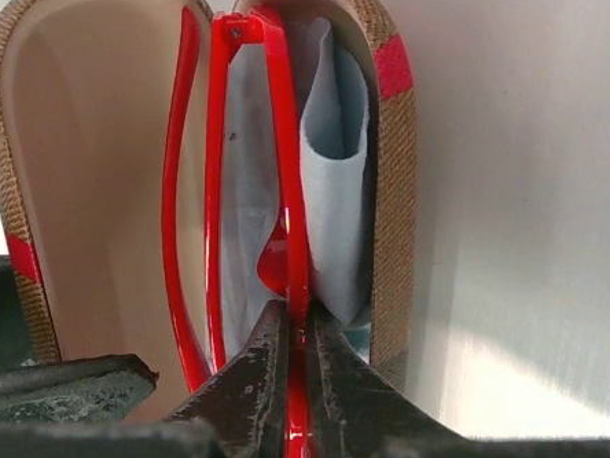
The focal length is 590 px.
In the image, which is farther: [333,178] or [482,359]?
[482,359]

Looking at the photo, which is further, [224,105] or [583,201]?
[224,105]

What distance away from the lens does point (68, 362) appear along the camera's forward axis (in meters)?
0.13

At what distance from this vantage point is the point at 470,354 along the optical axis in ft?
0.46

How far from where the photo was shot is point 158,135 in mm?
137

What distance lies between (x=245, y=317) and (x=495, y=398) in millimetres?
63

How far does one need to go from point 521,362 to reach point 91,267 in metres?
0.10

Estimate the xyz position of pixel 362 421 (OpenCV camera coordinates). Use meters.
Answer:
(0.007, 0.025, 0.076)

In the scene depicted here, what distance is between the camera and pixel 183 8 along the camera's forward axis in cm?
12.5

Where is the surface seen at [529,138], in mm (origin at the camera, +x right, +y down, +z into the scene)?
(43, -17, 112)

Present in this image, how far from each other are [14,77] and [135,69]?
2.5 centimetres

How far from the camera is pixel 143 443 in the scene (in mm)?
33

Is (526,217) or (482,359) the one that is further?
(482,359)

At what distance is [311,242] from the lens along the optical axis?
121 millimetres

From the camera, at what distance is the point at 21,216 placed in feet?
0.39

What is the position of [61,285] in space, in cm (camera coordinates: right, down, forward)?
(-5.3, 1.2, 12.7)

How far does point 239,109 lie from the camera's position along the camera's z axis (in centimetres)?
13.0

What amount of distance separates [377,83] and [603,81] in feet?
0.12

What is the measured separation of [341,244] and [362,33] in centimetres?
4.0

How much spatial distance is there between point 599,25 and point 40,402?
0.12 metres

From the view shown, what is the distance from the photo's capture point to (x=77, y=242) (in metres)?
0.13
